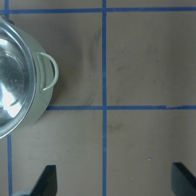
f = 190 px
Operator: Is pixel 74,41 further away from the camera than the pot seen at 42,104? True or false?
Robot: True
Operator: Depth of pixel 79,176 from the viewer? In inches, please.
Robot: About 19.0 inches
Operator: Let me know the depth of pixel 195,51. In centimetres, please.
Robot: About 45.5 centimetres
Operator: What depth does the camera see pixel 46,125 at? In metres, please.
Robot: About 0.479 metres
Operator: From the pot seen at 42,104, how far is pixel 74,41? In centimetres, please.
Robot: About 17.7 centimetres
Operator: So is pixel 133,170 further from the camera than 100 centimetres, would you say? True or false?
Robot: False
